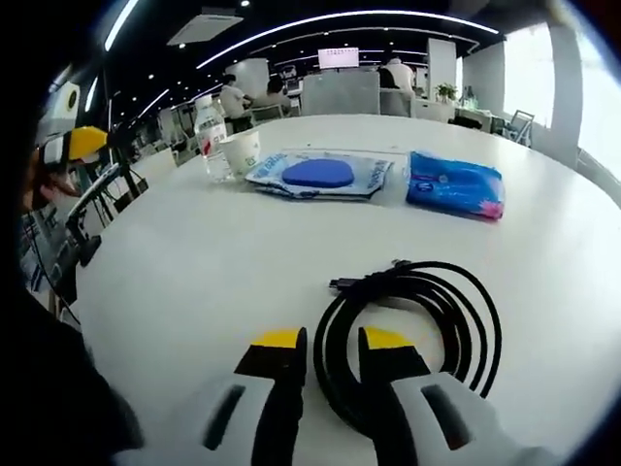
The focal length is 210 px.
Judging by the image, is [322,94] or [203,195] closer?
[203,195]

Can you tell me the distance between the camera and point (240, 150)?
289 mm

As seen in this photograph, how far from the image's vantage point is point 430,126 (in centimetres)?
63.5

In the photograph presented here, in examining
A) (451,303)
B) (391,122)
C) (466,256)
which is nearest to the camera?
(451,303)

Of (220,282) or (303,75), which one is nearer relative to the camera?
(220,282)

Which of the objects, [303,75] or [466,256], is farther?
[303,75]

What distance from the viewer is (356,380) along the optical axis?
0.10 metres

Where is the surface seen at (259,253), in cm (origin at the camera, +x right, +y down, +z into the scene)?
(-7.1, 1.7, 19.7)

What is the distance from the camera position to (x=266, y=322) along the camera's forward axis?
5.50 inches

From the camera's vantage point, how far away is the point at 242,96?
99.03 inches

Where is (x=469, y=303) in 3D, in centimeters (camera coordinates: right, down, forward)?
(10.7, 5.2, 12.6)

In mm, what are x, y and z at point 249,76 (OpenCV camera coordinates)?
(-2040, -4077, 3739)

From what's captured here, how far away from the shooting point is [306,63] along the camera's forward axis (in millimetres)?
2539

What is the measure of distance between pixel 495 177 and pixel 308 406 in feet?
1.03

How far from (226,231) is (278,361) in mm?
197

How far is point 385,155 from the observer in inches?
14.88

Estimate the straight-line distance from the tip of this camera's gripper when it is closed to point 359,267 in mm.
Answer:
57

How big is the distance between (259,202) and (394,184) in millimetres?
193

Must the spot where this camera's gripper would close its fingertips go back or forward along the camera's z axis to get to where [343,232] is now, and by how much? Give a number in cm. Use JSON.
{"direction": "forward", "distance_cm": 8.3}

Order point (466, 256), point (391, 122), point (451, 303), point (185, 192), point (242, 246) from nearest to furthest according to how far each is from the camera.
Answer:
1. point (451, 303)
2. point (466, 256)
3. point (242, 246)
4. point (185, 192)
5. point (391, 122)

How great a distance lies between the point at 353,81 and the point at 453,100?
251.2 centimetres

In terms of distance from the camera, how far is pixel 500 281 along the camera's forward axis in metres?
0.14

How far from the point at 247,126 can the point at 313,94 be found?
104.19 inches

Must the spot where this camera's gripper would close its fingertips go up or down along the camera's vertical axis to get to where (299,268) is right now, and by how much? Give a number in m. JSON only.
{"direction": "up", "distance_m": 0.027}

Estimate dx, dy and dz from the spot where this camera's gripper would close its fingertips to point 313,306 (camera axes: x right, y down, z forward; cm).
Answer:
(-2.3, -0.3, 2.1)

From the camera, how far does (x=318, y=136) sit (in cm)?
52.9

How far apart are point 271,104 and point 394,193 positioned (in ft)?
9.05
